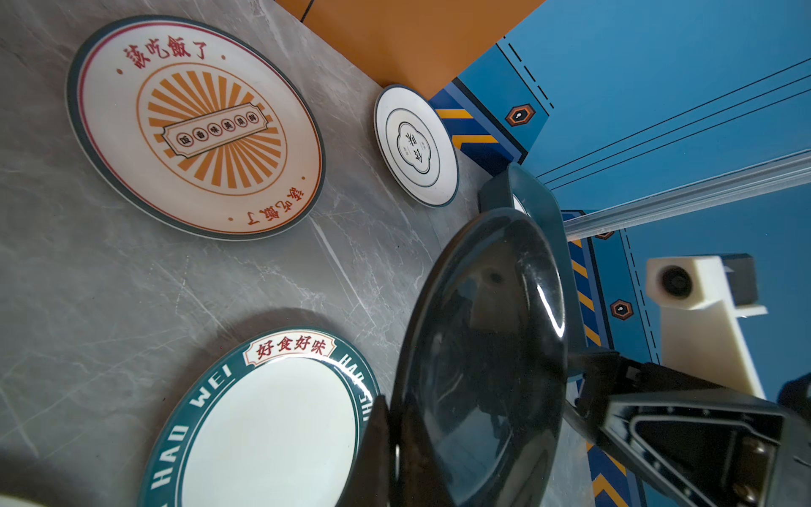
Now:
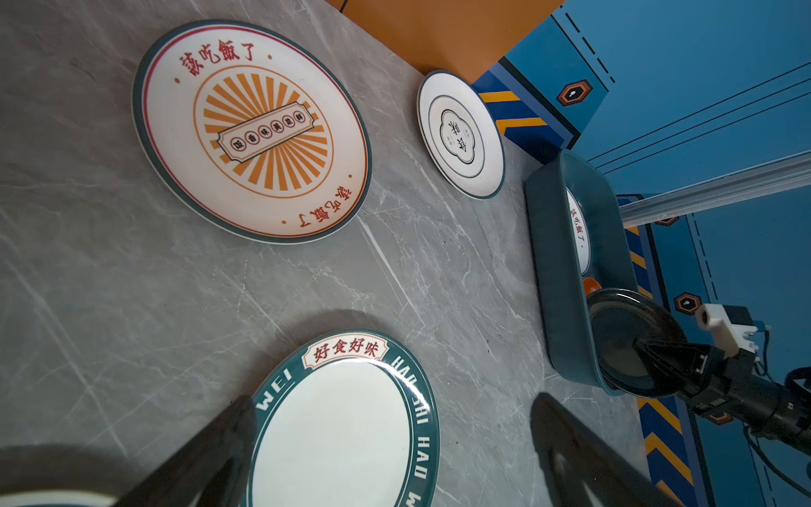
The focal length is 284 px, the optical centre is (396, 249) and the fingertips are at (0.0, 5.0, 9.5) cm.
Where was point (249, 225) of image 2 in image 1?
[192, 220]
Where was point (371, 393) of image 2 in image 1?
[317, 393]
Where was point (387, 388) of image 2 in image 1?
[333, 386]
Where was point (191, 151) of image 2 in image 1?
[132, 143]
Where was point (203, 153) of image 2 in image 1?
[145, 146]
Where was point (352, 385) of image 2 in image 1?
[297, 384]
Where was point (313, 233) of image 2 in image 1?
[262, 231]
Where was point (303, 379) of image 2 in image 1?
[244, 376]
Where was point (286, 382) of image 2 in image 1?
[225, 379]
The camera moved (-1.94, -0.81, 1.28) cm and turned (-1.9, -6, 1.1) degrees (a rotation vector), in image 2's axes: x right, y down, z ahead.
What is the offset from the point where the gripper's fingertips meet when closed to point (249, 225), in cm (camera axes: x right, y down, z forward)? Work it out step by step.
Same point in image 1: (192, 220)
Lens distortion: small
Corrected for the turn = (192, 220) rotated by (1.9, 6, -1.1) degrees = (233, 216)
Disparity in x = 233 − 249 = -16 px
Pixels from centre = 233 − 396 = -163 px
Depth = (focal length × move right − pixels from centre × move ahead) ÷ disparity = (284 × (-1.94) − (-163) × 1.28) ÷ (-16) = (-550.96 − (-208.64)) ÷ (-16) = -342.32 ÷ (-16) = 21.4 cm
Right of the camera ≈ -11.1 cm
Down from the camera ≈ -1.6 cm
From the fingertips = (right, down, depth) − fingertips = (-11.1, -1.6, 21.4) − (0.0, 5.0, 9.5) = (-11.1, -6.6, 11.9) cm
Between the fingers? no
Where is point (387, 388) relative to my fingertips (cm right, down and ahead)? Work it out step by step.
Same point in image 1: (333, 386)
Lens distortion: small
Corrected for the turn = (333, 386) rotated by (1.9, 6, -1.1) degrees = (367, 373)
Disparity in x = 367 − 387 = -20 px
Pixels from centre = 367 − 396 = -29 px
Depth = (focal length × move right − pixels from centre × move ahead) ÷ disparity = (284 × (-1.94) − (-29) × 1.28) ÷ (-20) = (-550.96 − (-37.12)) ÷ (-20) = -513.84 ÷ (-20) = 25.7 cm
Right of the camera ≈ -0.8 cm
Down from the camera ≈ 11.8 cm
From the fingertips = (right, down, depth) − fingertips = (-0.8, 11.8, 25.7) − (0.0, 5.0, 9.5) = (-0.8, 6.8, 16.2) cm
Between the fingers? no
